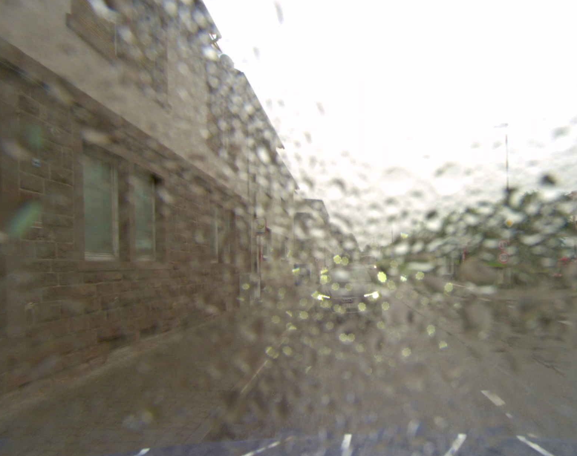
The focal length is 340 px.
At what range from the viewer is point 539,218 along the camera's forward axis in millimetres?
15308

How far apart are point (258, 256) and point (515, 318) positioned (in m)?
15.9

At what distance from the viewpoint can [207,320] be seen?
8.53 meters

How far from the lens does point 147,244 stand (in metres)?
7.00

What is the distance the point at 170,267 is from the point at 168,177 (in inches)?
71.3

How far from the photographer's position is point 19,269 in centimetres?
421

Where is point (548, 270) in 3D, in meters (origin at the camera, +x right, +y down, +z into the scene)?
(13.21, 2.06, 14.98)

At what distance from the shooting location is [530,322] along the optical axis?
1571 centimetres

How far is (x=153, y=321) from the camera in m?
6.40

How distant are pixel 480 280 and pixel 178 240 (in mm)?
17392

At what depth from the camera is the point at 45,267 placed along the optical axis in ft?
14.8

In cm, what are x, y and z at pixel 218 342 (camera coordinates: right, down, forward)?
(-136, 234, 699)

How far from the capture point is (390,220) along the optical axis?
52109 millimetres

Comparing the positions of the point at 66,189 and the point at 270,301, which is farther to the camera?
the point at 270,301

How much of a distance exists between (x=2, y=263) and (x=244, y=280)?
724 cm

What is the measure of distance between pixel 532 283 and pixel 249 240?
13590 millimetres

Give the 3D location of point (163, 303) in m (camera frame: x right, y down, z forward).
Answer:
(-2.25, 1.44, 6.73)

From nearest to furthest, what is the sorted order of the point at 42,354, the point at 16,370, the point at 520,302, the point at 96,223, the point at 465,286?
1. the point at 16,370
2. the point at 42,354
3. the point at 96,223
4. the point at 520,302
5. the point at 465,286

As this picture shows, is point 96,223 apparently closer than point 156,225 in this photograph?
Yes

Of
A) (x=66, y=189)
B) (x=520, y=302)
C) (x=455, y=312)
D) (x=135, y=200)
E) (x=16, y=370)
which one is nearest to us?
(x=16, y=370)

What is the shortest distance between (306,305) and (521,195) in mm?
14223

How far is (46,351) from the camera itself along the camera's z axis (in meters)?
4.31

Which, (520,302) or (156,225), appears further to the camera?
(520,302)
